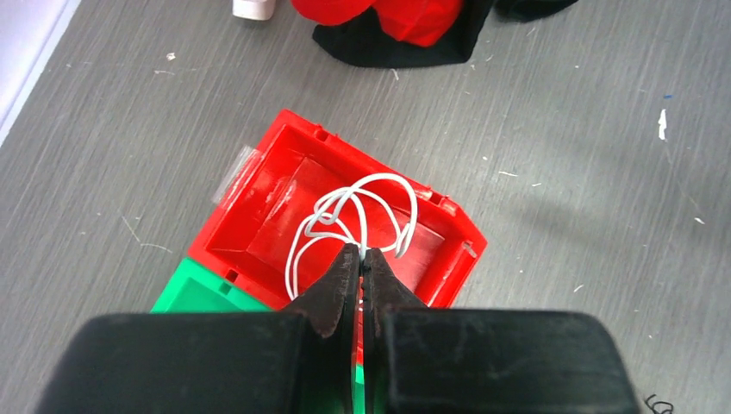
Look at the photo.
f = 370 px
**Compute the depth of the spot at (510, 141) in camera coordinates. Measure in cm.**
33.5 cm.

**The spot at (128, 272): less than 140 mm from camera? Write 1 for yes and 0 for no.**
0

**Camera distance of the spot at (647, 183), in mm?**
329 mm.

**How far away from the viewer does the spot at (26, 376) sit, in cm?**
31.2 cm.

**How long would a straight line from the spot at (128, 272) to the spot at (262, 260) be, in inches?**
4.7 in.

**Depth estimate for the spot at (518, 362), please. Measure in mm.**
32 mm.

